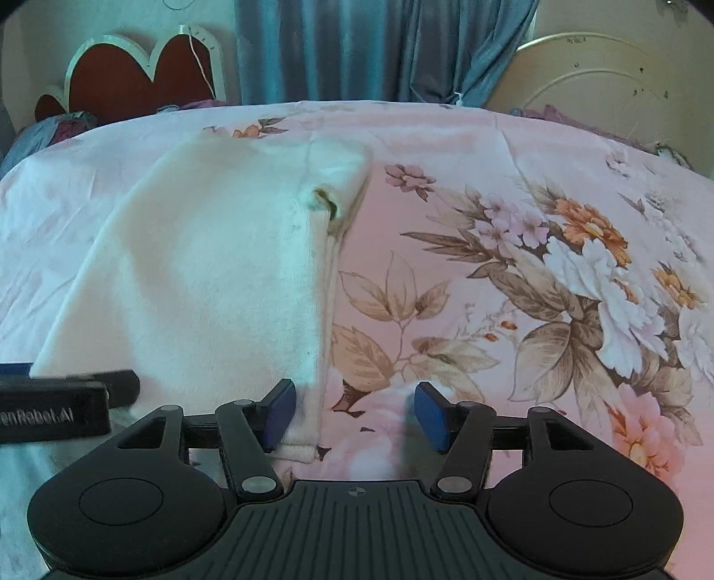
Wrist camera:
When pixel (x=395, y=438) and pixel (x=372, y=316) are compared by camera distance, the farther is pixel (x=372, y=316).
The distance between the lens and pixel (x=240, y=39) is 103.9 centimetres.
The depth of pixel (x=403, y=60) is 114.2 centimetres.
